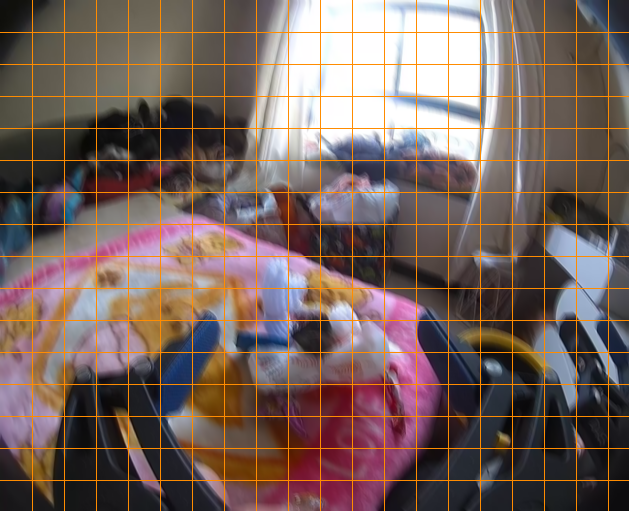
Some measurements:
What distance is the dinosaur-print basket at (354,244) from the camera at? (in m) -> approximately 1.290 metres
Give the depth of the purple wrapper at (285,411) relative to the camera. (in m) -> approximately 0.210 metres
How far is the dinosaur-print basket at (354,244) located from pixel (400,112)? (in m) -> approximately 1.577 metres
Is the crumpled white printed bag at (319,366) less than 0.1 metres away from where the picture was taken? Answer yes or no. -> no
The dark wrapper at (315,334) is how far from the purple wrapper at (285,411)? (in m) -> approximately 0.094 metres
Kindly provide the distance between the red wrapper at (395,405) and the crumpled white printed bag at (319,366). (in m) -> approximately 0.118 metres
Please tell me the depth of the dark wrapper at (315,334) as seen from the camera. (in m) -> approximately 0.263 metres
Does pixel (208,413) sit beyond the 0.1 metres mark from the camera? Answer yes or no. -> yes
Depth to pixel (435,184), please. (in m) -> approximately 1.375 metres
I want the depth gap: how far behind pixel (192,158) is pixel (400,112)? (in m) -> approximately 0.519 metres
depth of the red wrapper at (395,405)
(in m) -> approximately 0.245 metres
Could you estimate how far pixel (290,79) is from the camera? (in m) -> approximately 1.516 metres
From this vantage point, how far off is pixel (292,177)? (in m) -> approximately 1.794 metres
